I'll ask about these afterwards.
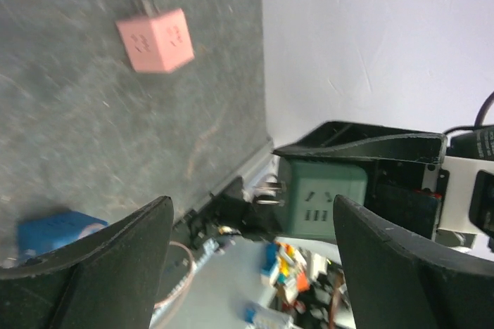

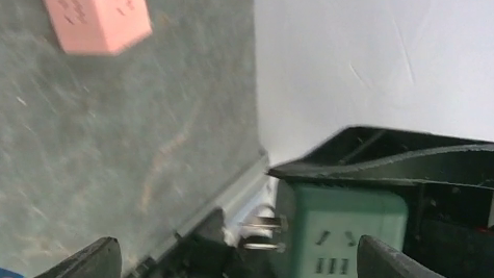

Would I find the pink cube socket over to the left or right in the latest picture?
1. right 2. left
2.
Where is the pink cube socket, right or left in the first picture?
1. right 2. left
2.
